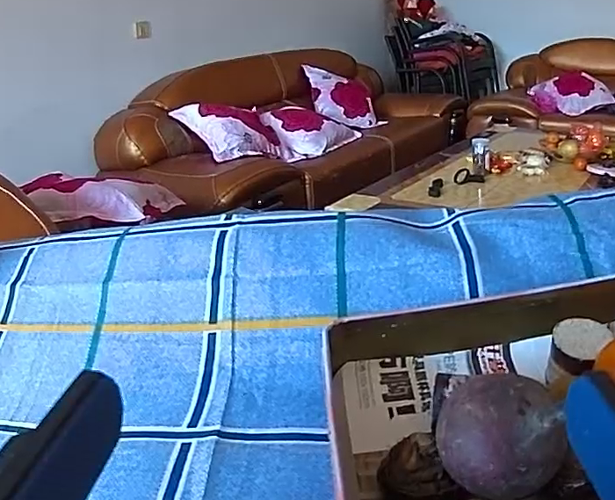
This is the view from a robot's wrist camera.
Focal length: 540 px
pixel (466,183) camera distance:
1634 mm
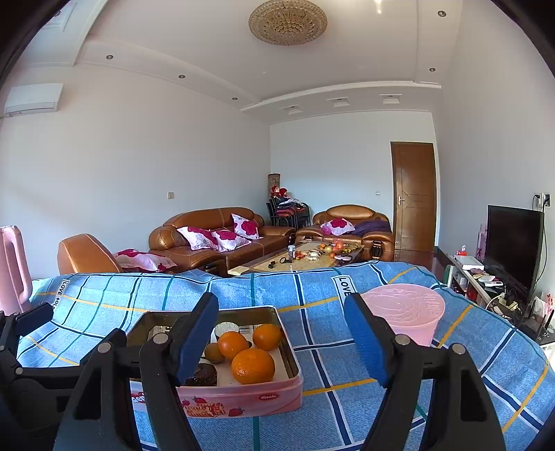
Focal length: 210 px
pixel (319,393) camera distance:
176 mm
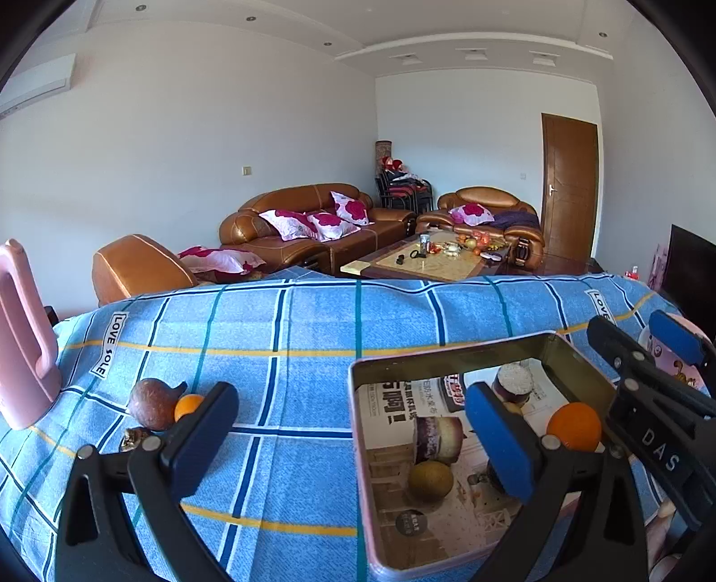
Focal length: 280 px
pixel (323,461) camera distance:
162 mm
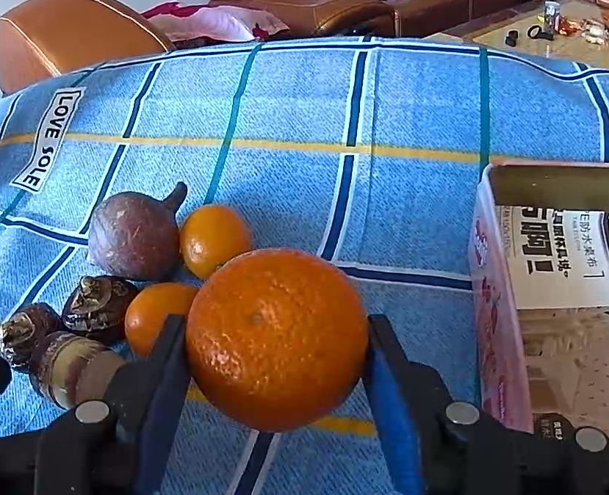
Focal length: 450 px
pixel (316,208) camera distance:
247 mm
